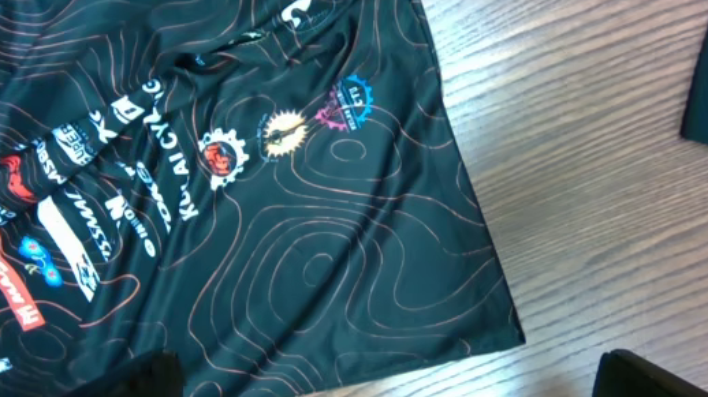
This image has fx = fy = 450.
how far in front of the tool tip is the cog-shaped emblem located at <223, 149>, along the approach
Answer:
25.3 cm
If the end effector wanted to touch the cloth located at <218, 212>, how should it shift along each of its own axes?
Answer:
left 13.5 cm, down 7.4 cm, forward 24.2 cm
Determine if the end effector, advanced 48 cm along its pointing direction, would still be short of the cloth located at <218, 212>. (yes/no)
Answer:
no
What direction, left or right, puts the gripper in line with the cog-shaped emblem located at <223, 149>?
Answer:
left
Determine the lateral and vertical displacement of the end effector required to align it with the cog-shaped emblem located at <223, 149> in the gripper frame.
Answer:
left 12.7 cm, down 2.7 cm
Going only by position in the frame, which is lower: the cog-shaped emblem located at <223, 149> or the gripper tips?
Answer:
the gripper tips
